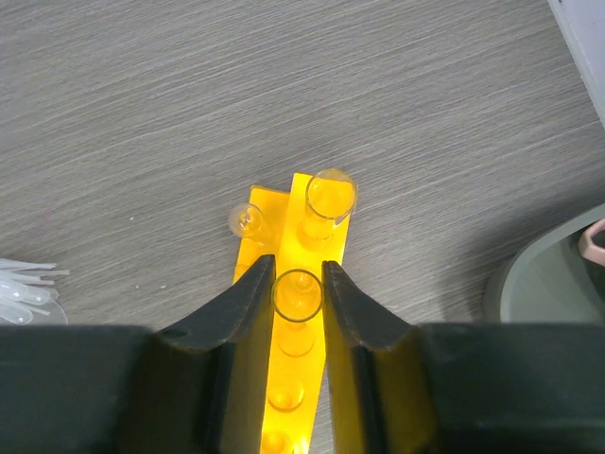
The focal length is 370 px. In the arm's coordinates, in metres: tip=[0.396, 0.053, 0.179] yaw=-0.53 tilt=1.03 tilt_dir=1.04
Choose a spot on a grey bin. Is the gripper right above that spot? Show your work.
Grey bin: pixel (549, 284)
Where the gripper would land: (301, 277)
Offset right in the picture ≈ 0.211 m
Offset up in the picture ≈ -0.005 m
Picture right, in the arm's axes = (cos(yaw), sin(yaw)) = (cos(-0.53), sin(-0.53)) = (0.863, -0.506)
Picture up, in the arm's axes = (-sin(yaw), cos(yaw)) = (0.506, 0.863)
Move = offset right × picture right + offset up × picture up = 0.211 × (0.863, -0.506) + (-0.005) × (0.506, 0.863) = (0.180, -0.111) m
Goal = tip + move = (0.396, 0.053) + (0.180, -0.111) = (0.576, -0.058) m
Distance to move = √(0.180² + (-0.111)²) = 0.211 m
Lined up (within 0.02 m)? 0.211 ≥ 0.02, so no
